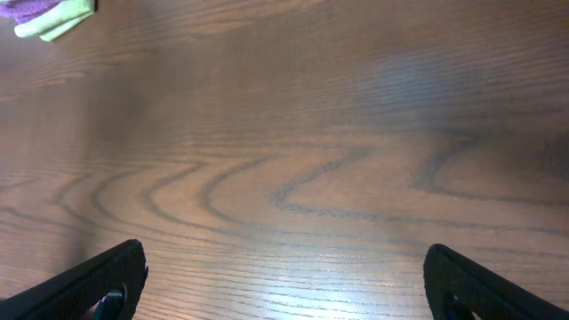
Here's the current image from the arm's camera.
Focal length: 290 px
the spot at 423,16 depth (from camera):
0.28 meters
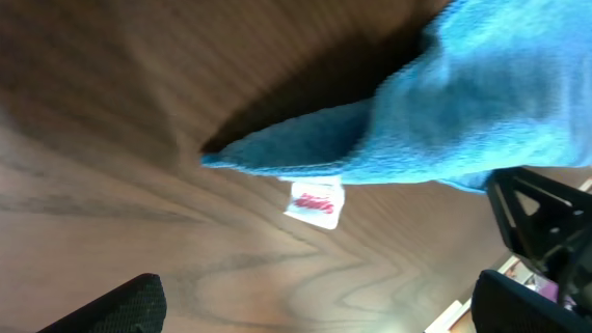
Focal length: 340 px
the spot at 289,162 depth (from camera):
0.11 meters
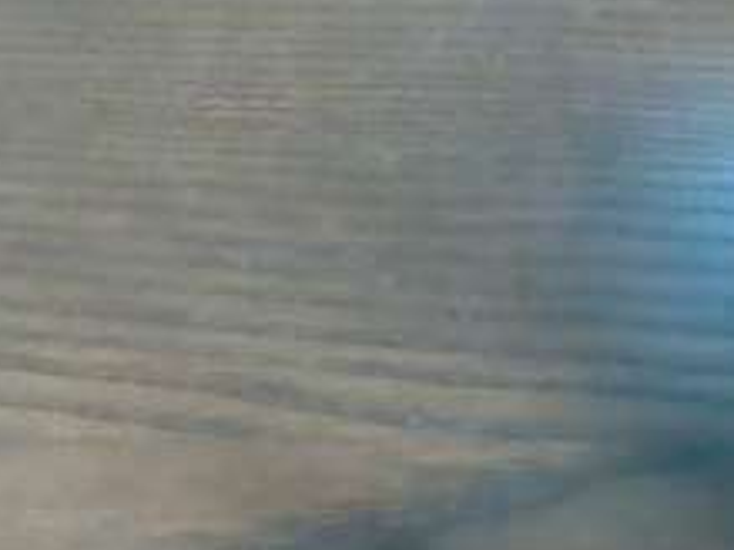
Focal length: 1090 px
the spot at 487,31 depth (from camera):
0.26 meters
